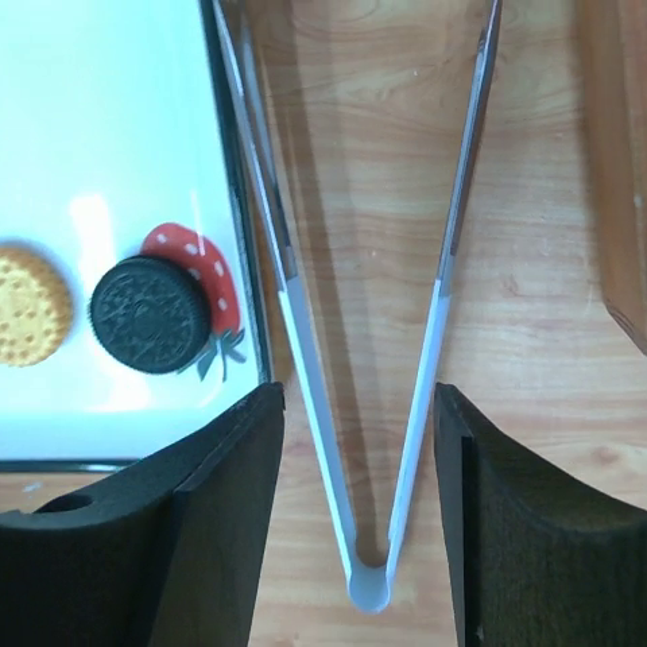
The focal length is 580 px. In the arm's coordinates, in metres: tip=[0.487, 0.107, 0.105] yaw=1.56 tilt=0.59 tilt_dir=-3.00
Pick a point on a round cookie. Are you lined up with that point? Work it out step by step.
Round cookie: at (10, 302)
Going straight down, the gripper lands at: (386, 312)
Offset right in the image ≈ -0.148 m
Offset up in the image ≈ 0.002 m
Image right, in the arm's axes = (cos(yaw), sin(yaw)) = (cos(1.56), sin(1.56)) = (0.011, 1.000)
Image up, in the arm's axes = (-sin(yaw), cos(yaw)) = (-1.000, 0.011)
Move = offset right × image right + offset up × image up = -0.148 × (0.011, 1.000) + 0.002 × (-1.000, 0.011) = (-0.004, -0.148) m
New position = tip + move = (0.487, 0.107) + (-0.004, -0.148) = (0.483, -0.041) m
Distance to move = √((-0.004)² + (-0.148)²) = 0.148 m
Lined up (within 0.02 m)? 0.148 ≥ 0.02, so no
